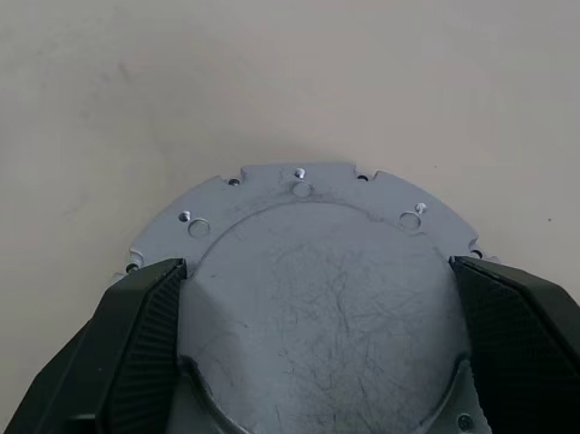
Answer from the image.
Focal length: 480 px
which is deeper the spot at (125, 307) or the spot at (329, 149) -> the spot at (329, 149)
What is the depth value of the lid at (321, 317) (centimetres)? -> 9.0 cm
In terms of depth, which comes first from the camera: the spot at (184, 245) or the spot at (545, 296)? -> the spot at (545, 296)
